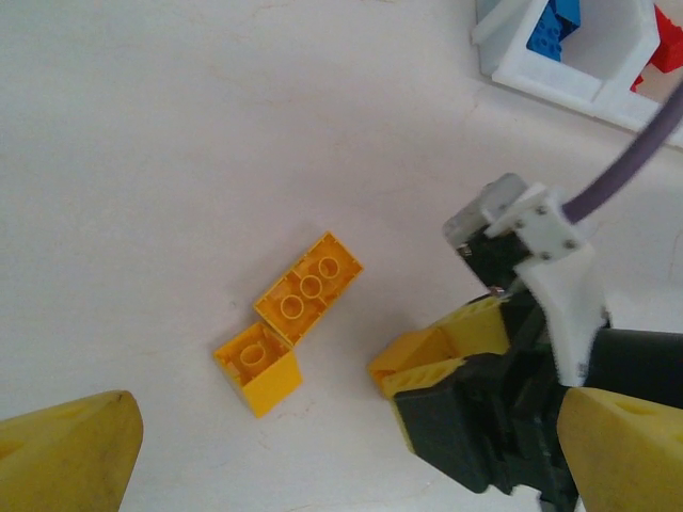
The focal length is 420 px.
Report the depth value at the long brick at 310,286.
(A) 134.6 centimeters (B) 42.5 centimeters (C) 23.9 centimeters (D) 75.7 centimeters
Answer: C
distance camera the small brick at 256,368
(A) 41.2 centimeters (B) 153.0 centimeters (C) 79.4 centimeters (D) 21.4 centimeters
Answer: D
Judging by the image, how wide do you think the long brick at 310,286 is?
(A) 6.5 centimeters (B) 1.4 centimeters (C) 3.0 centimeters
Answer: C
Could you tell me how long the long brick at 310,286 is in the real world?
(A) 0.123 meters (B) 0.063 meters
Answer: B
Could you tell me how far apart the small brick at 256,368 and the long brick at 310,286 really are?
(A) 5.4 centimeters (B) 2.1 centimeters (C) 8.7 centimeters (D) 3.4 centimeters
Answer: A
